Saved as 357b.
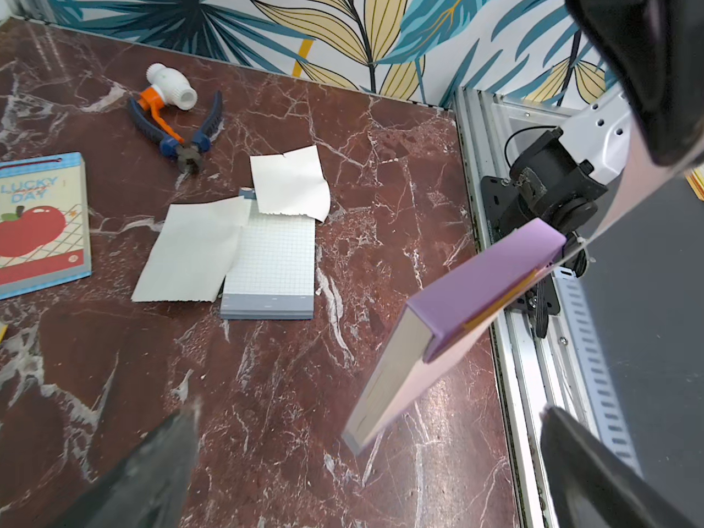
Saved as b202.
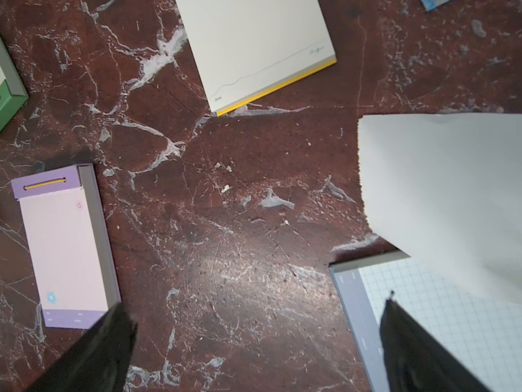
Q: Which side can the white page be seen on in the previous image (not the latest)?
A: Left.
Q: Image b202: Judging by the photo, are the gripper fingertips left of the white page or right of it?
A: Left.
